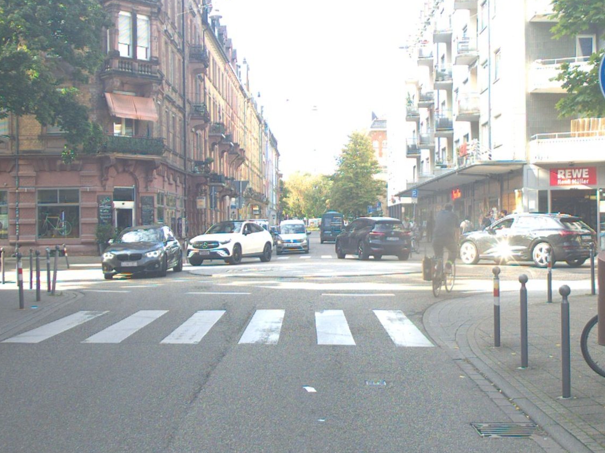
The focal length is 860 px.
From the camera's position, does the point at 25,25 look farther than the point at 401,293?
Yes

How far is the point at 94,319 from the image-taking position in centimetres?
1357

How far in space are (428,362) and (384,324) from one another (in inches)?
134

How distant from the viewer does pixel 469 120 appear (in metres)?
43.8

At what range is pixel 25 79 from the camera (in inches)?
1302

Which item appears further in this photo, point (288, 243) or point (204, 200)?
point (204, 200)

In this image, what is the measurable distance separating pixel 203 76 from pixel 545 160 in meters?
33.9

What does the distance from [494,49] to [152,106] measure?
16.2m

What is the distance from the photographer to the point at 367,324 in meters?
12.9

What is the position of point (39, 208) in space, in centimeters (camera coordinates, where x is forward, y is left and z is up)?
(4036, 1210, 81)

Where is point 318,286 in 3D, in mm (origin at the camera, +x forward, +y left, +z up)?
(19951, -367, -1315)

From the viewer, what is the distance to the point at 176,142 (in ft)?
163

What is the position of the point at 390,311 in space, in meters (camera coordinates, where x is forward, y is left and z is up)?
(14.54, -1.49, -1.37)

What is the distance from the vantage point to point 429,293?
17910 mm

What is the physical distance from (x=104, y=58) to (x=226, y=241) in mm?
9253

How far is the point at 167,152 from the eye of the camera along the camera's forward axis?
4167 cm

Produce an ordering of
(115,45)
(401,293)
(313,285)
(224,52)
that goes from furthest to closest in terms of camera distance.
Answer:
(224,52)
(115,45)
(313,285)
(401,293)

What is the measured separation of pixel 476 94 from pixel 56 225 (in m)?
21.6

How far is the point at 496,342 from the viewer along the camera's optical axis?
10612mm

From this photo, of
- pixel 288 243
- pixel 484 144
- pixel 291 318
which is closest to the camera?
pixel 291 318

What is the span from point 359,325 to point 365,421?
6.03 meters

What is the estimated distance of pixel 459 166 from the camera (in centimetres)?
4197

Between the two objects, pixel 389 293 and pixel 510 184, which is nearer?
pixel 389 293
